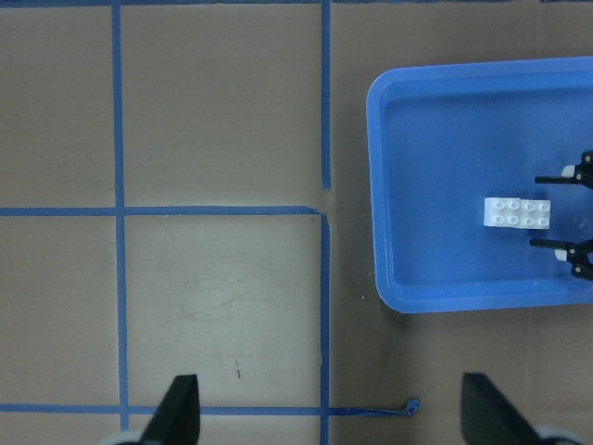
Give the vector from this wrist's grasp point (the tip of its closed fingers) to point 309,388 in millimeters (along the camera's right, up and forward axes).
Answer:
(0, -138, 351)

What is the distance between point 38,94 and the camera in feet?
1.636

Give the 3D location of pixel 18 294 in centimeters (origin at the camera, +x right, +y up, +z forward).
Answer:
(-33.6, -8.4, 51.2)

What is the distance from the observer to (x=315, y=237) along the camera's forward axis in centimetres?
50.1

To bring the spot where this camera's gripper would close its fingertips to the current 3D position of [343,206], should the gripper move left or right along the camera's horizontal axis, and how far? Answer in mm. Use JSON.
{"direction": "right", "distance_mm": 39}

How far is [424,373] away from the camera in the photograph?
50.7cm

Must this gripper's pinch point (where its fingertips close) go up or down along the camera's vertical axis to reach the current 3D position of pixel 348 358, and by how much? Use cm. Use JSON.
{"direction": "down", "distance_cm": 10.1}

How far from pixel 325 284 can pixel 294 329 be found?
0.066 m

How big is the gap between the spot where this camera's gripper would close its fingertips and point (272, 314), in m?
0.353

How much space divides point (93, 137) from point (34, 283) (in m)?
0.187

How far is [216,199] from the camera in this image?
1.645 ft

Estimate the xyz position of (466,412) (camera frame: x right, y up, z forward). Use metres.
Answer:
(0.055, -0.062, 0.142)

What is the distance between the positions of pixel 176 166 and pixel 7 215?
0.690 ft

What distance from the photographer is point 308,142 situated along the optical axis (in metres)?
0.496

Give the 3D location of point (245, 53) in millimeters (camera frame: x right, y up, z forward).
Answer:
(-61, 196, 492)

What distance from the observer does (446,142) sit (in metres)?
0.491

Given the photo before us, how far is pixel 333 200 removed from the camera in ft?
1.636

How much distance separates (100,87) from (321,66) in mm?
256

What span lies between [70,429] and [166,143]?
36.6cm

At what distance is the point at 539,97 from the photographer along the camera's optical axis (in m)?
0.486

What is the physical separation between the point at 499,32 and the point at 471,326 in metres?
0.338

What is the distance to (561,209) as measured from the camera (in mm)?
494
